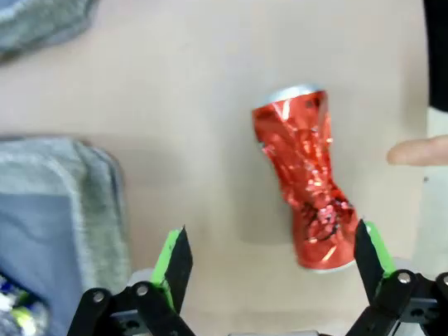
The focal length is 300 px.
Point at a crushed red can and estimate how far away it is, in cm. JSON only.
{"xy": [308, 177], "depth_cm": 17.9}
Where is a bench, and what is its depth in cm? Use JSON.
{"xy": [207, 48], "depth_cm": 20.9}
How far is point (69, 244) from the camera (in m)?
0.203
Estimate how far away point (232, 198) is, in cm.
22.5
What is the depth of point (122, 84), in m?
0.203
